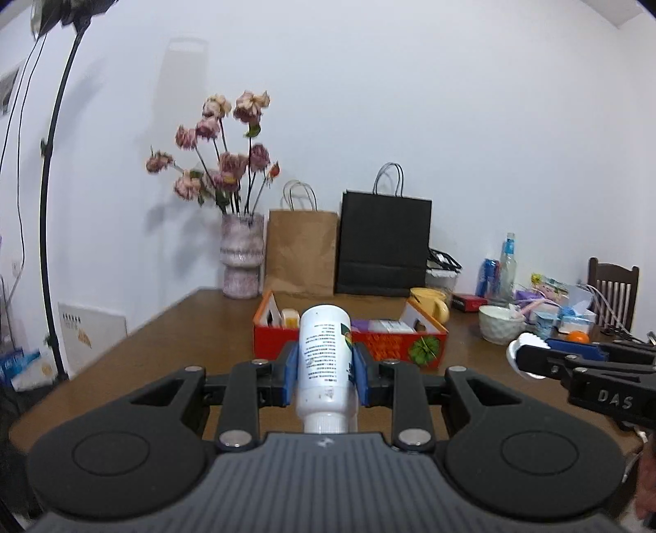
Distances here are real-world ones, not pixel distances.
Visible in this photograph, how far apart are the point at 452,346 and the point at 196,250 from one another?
823 millimetres

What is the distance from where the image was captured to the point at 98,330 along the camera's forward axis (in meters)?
0.990

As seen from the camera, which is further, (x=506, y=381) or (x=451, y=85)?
(x=451, y=85)

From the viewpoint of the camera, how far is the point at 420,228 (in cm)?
83.9

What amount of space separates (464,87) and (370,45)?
0.360 meters

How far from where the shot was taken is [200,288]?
0.980m

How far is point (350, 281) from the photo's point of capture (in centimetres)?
86.3

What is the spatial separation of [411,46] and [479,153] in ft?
1.490

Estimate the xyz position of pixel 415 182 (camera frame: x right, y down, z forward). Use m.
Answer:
(0.285, -0.292, 0.925)

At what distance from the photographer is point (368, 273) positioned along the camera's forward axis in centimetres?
85.9

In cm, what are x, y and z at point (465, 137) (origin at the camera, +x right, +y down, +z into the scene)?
(47.1, -46.3, 89.4)

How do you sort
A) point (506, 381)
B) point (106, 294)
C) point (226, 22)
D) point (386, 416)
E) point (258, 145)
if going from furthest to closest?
point (106, 294) → point (226, 22) → point (258, 145) → point (506, 381) → point (386, 416)

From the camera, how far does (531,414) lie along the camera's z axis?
59 millimetres

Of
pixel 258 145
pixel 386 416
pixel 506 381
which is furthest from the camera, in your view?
pixel 258 145

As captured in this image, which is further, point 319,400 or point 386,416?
point 386,416

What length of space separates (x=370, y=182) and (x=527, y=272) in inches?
26.94

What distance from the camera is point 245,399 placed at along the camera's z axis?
78 millimetres

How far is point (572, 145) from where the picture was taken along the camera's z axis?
88.1 cm

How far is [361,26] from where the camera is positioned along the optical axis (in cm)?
81.7

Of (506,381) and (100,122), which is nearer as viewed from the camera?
(506,381)

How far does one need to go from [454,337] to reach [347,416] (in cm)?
63.2

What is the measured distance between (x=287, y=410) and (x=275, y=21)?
1.175 meters

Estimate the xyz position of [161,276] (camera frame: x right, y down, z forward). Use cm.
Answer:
(-58.4, 1.2, 96.9)
